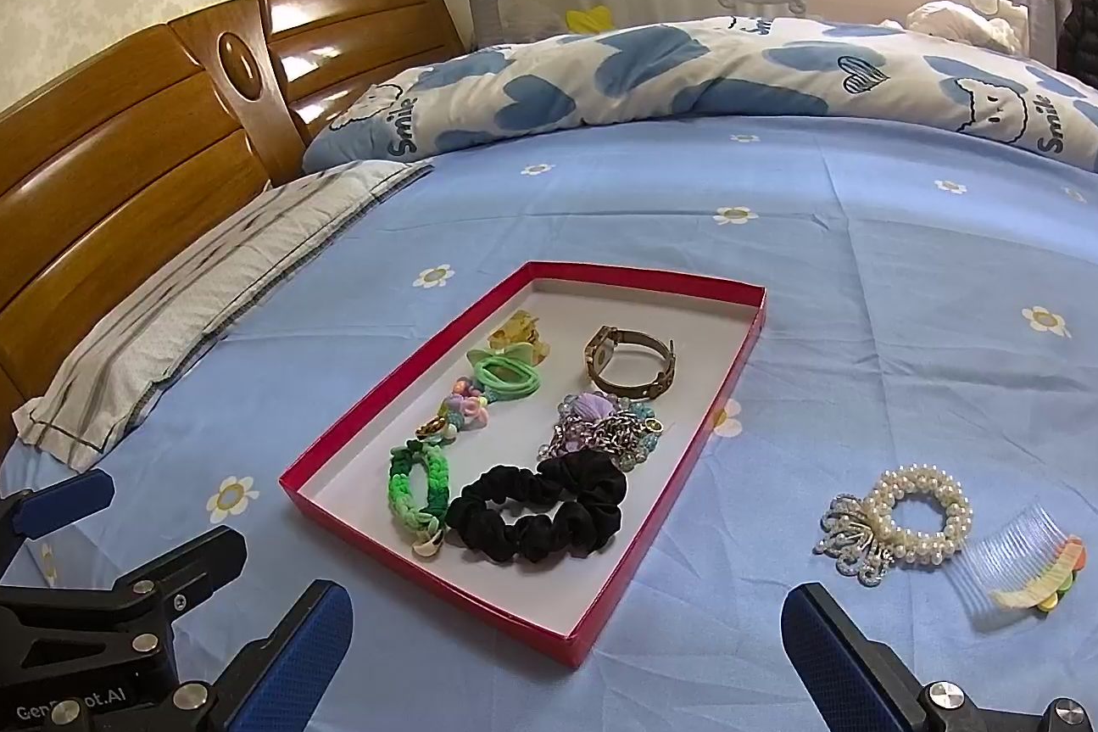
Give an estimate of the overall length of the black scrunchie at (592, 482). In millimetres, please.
87
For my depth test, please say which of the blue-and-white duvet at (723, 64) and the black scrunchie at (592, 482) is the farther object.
blue-and-white duvet
